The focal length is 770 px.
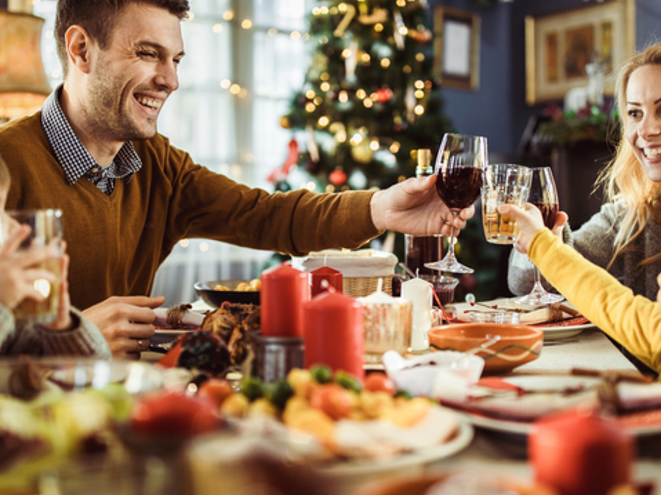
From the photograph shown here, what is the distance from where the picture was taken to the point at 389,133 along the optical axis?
492cm

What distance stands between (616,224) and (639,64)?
0.47 m

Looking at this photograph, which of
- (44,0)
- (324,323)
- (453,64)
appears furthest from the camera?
(453,64)

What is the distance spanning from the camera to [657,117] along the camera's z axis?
212 cm

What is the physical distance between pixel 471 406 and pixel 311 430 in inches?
10.2

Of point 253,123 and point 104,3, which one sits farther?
point 253,123

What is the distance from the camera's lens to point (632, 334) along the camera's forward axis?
4.48ft

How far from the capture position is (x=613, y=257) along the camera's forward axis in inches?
86.1

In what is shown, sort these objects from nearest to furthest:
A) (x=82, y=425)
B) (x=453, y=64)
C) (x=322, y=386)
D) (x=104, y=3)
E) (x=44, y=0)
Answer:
(x=82, y=425), (x=322, y=386), (x=104, y=3), (x=44, y=0), (x=453, y=64)

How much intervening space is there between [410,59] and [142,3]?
316cm

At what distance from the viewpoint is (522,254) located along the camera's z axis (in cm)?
191

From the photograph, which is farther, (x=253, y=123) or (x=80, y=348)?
(x=253, y=123)

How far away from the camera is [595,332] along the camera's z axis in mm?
1788

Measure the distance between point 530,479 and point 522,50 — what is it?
6.50 meters

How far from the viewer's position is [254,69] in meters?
5.16

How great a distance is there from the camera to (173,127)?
16.0 feet

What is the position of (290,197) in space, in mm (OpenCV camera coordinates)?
(-114, -142, 2201)

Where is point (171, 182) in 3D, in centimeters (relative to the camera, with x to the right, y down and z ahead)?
(-45, -19, 221)

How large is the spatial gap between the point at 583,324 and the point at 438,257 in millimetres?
445

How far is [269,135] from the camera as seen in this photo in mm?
5250

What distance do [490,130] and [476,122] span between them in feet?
0.59

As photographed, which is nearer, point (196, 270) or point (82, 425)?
point (82, 425)

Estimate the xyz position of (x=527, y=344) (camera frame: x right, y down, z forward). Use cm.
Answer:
(34, 17, 133)
